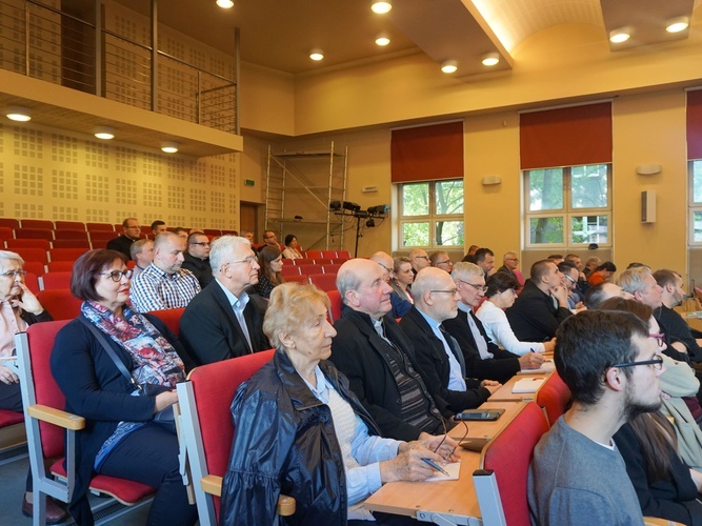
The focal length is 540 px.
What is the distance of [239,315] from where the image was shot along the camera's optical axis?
265cm

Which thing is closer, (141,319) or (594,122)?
(141,319)

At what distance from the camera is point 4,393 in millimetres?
2410

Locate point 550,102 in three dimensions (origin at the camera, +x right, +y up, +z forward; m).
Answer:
(3.63, 2.92, 9.87)

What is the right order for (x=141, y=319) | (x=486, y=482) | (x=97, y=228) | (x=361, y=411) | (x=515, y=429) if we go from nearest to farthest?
1. (x=486, y=482)
2. (x=515, y=429)
3. (x=361, y=411)
4. (x=141, y=319)
5. (x=97, y=228)

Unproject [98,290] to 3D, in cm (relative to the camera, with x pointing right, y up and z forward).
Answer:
(-101, -11, 214)

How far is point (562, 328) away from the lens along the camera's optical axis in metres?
1.38

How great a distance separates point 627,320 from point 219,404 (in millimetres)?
1107

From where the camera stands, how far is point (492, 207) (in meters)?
10.7

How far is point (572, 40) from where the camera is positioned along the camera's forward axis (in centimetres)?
952

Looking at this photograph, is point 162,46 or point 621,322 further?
point 162,46

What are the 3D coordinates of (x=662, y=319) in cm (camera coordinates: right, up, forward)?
(199, -36, 348)

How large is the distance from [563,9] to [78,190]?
28.3 feet

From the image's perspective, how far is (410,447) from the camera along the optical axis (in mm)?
1680

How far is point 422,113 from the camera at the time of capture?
10.9 m

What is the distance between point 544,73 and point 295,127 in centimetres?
557

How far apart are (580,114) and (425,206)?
350 cm

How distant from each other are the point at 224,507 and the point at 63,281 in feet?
10.3

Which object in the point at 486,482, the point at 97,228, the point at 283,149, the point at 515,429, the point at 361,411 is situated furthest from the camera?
the point at 283,149

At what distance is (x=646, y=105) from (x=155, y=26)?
27.1 ft

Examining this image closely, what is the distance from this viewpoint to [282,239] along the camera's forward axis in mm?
12951

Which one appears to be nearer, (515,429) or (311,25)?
(515,429)

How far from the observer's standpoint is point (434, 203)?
11.7 m
